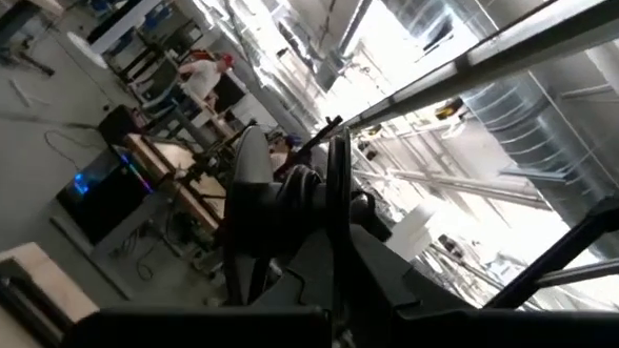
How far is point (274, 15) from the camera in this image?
5306 mm

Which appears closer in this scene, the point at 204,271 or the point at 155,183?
the point at 155,183

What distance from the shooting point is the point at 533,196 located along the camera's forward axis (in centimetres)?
330.7

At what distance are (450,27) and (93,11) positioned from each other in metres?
4.496

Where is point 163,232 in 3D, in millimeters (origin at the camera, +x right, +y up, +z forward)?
(-1401, -567, 3233)

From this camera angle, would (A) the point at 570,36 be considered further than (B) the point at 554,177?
No

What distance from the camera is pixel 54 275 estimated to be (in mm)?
790

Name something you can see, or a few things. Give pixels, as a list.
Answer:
- reel [293,195]

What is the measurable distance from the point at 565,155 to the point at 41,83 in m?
4.998

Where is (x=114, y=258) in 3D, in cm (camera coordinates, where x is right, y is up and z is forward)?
(-145.9, -62.9, 249.3)

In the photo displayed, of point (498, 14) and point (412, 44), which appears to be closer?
point (498, 14)

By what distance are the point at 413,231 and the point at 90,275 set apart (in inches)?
154.60

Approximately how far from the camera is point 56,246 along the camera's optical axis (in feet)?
6.928

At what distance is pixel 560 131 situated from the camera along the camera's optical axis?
8.472 feet

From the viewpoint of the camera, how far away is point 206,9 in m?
5.239

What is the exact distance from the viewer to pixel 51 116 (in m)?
3.258

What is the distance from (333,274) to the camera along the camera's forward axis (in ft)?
0.234

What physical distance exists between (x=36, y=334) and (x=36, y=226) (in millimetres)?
1861
